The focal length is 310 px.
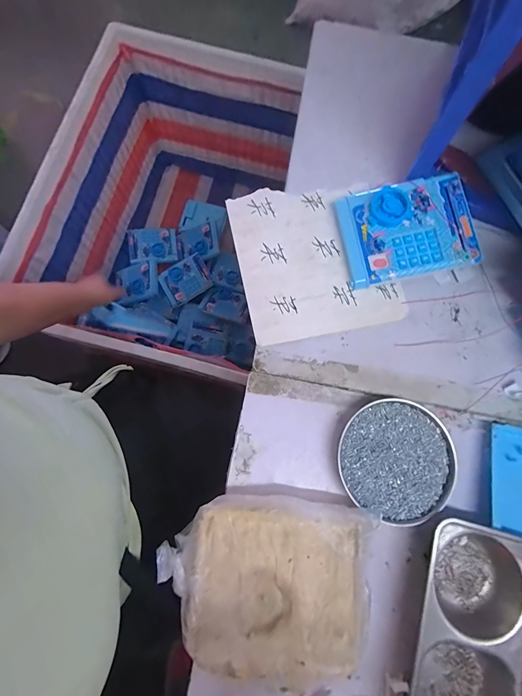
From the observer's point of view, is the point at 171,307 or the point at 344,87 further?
the point at 171,307

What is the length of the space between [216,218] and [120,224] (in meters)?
0.33

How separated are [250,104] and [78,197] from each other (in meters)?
0.56

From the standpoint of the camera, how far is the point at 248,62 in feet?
2.67

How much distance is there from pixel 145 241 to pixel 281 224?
830 millimetres

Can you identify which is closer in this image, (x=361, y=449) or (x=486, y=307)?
(x=361, y=449)

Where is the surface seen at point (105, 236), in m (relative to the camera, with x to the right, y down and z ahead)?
(-0.502, -0.361, 1.012)

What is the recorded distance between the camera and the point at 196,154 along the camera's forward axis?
1.18 metres

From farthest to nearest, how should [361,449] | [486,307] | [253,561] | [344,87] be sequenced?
[344,87]
[486,307]
[361,449]
[253,561]

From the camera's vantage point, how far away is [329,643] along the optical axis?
32.2 centimetres

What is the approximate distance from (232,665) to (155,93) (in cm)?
131.0

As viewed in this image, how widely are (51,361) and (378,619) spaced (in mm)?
671

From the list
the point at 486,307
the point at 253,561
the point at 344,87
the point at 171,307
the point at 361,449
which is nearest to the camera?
the point at 253,561

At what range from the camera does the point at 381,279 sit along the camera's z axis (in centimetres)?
40.6

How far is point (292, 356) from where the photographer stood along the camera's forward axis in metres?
0.40

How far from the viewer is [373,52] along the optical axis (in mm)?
483

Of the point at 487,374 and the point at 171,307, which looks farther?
the point at 171,307

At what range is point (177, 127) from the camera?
1078 mm

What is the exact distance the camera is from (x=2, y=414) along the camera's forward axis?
0.22 metres

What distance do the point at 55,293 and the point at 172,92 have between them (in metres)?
0.82

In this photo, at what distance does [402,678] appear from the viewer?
33.5 centimetres

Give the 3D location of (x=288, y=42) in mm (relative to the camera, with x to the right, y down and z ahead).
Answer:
(132, -1496, 1537)

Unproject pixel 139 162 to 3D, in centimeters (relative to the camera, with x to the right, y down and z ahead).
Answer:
(-42.7, -65.3, 110.3)
